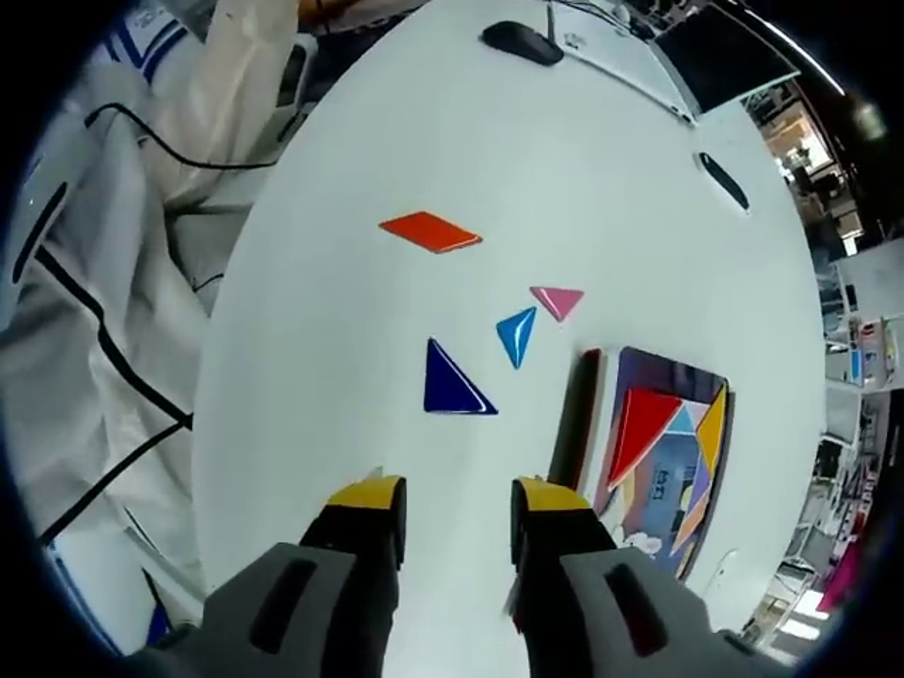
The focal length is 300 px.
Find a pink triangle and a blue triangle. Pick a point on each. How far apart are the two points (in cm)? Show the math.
Pink triangle: at (557, 300), depth ≈ 18.5 cm
Blue triangle: at (449, 394), depth ≈ 16.9 cm
Offset across the image ≈ 9.0 cm
Depth offset = 18.5 − 16.9 = 1.6 cm
Total distance = √(offset across the image² + depth offset²) = √(9.0² + 1.6²) = 9.1 cm
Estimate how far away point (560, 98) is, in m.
0.217
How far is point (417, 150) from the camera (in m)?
0.185
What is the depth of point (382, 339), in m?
0.167
